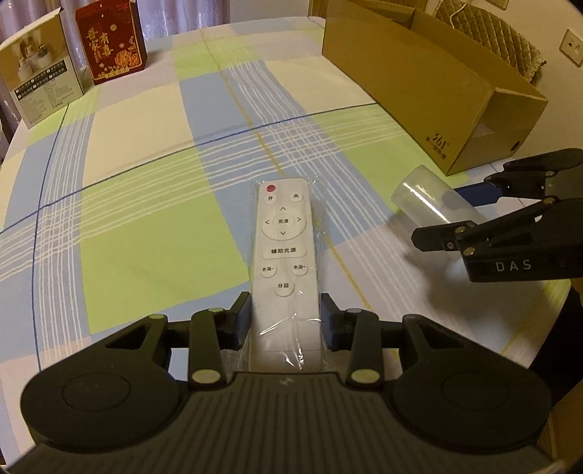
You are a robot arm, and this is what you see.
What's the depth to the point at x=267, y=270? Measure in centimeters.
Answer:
15.9 cm
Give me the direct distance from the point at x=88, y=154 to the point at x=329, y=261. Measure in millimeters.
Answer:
319 mm
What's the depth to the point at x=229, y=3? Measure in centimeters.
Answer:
98.8 cm
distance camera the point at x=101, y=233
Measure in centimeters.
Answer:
21.7 cm
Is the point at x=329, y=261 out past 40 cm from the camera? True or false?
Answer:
false
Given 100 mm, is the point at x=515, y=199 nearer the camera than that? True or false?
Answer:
false
